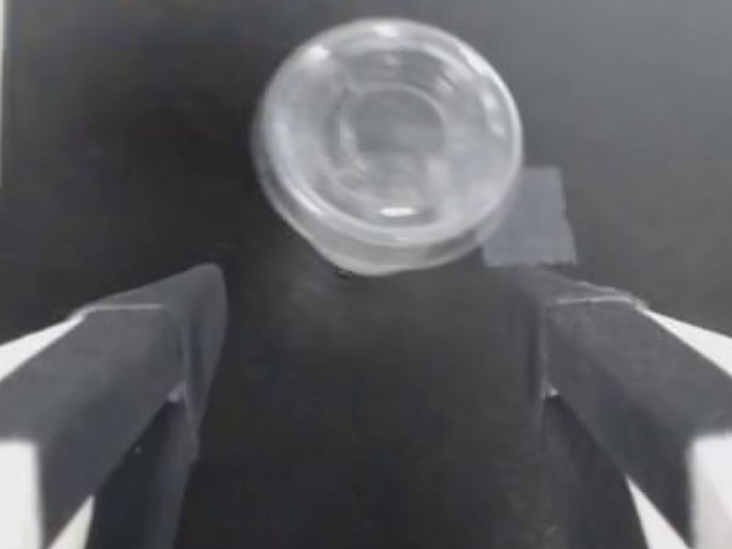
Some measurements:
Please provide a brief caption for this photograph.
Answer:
Clear round container before a gripper
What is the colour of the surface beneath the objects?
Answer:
The surface is a very dark grey, close to black.
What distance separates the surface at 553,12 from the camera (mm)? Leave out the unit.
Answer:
237
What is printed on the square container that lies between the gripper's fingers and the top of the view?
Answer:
The container is round, with no visible print.
